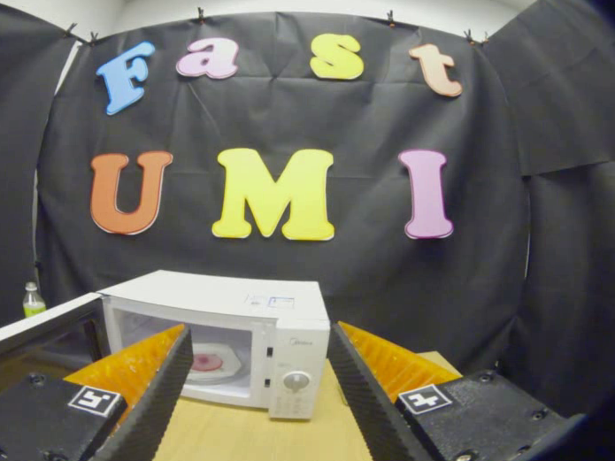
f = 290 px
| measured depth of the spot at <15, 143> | 54 centimeters |
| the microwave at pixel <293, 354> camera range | 40 centimeters |
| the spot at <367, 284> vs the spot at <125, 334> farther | the spot at <367, 284> |
